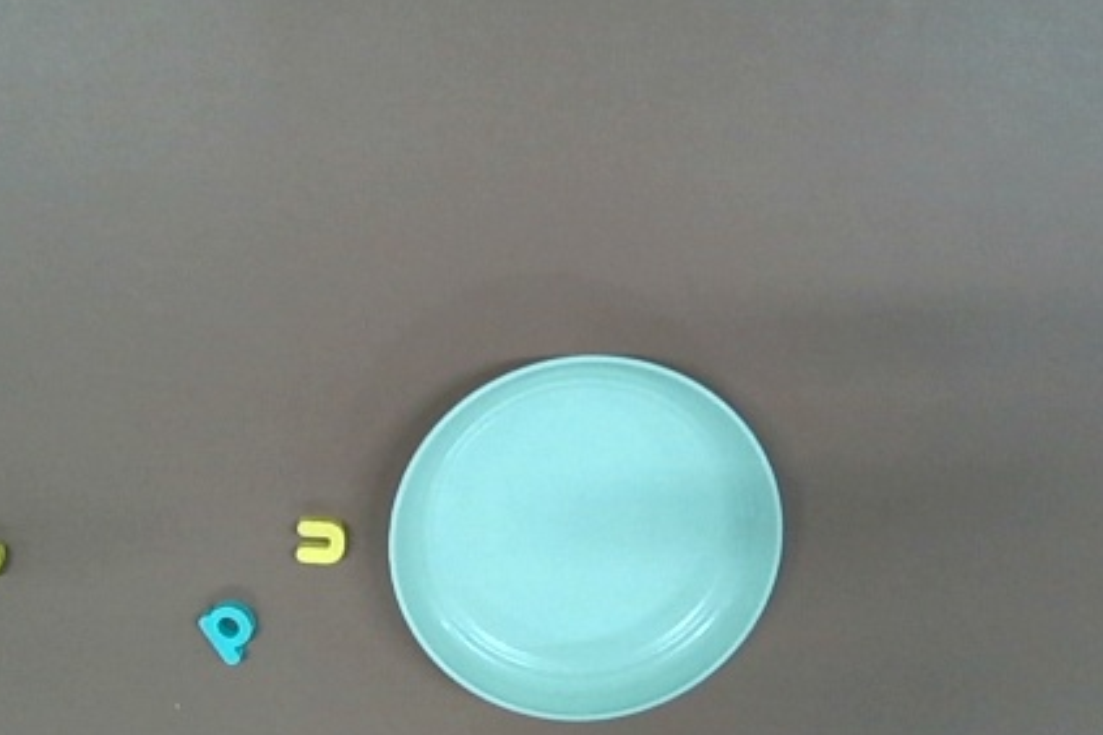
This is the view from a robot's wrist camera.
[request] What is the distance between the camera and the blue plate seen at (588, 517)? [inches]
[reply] Its depth is about 20.7 in.
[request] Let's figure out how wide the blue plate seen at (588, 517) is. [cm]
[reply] Something like 19.7 cm.
